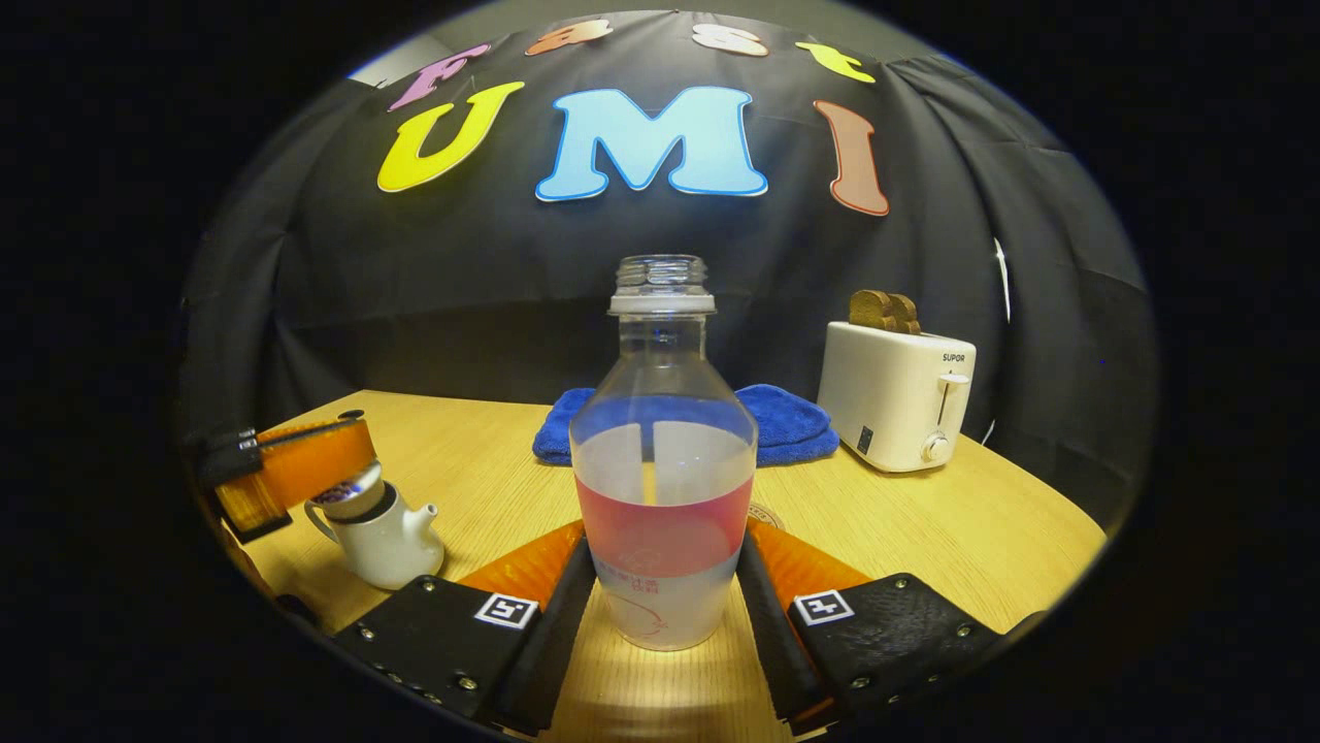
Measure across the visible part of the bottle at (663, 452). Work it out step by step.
Real size ~ 5.1 cm
Opposite edges: (571, 452), (755, 452)
Size in the image = 755 - 571 = 184 px
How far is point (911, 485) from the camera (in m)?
0.250
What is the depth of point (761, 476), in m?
0.305
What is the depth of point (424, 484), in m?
0.251
